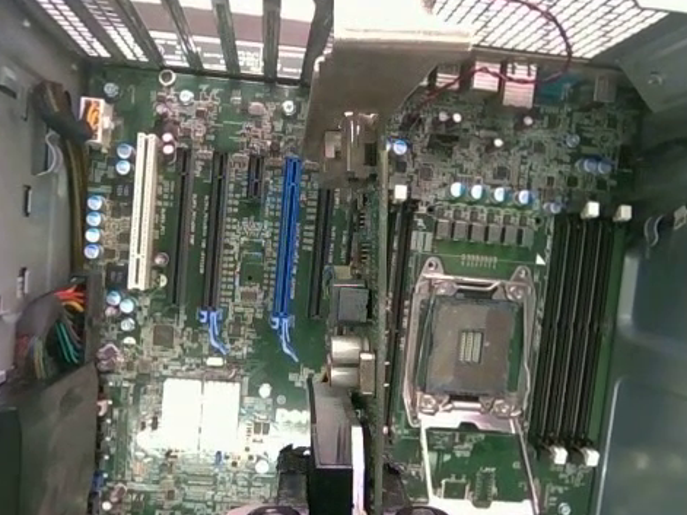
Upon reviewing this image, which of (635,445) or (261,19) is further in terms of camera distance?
(635,445)

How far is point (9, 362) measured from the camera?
0.249 m

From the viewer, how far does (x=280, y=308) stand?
332 mm

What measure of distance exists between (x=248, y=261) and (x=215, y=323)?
0.133 ft

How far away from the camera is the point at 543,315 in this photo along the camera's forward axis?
1.165 ft

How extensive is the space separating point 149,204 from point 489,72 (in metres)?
0.198

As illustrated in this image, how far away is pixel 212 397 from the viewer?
1.077 feet

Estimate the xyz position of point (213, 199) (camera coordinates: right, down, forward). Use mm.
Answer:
(-75, -33, 329)

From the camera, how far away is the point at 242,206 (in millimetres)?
331

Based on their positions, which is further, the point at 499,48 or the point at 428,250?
the point at 428,250

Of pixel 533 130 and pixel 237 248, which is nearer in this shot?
pixel 237 248

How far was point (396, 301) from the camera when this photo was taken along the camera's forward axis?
0.342 m

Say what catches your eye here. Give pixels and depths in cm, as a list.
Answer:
- motherboard (237, 273): 33.1 cm
- processor socket (473, 339): 34.9 cm
- gpu (337, 463): 11.9 cm

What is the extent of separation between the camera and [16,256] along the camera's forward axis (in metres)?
0.254

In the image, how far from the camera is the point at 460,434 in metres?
0.351

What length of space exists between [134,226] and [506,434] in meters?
0.252

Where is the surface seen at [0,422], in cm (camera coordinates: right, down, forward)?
(-12.8, 6.1, 20.2)

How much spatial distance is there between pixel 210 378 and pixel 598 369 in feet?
0.780
